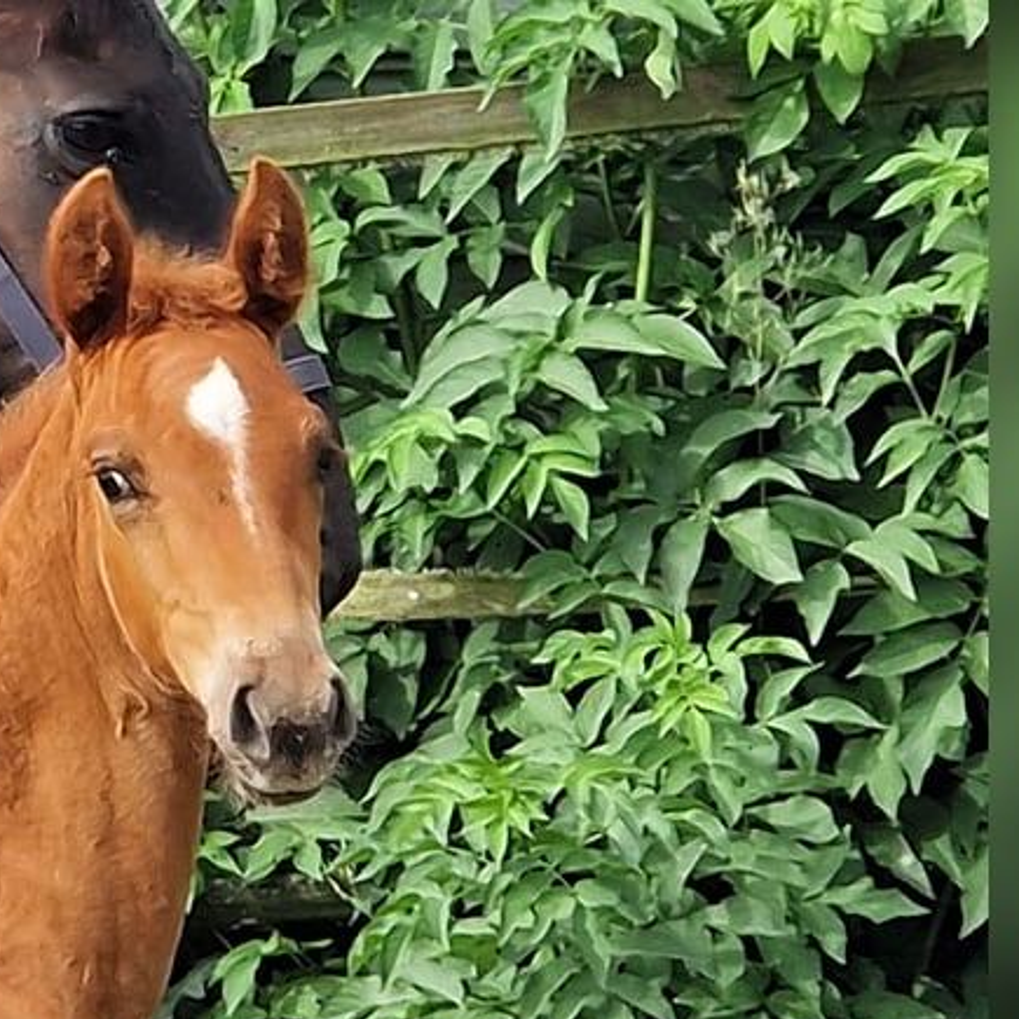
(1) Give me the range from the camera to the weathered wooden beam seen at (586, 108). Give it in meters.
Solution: 3.25
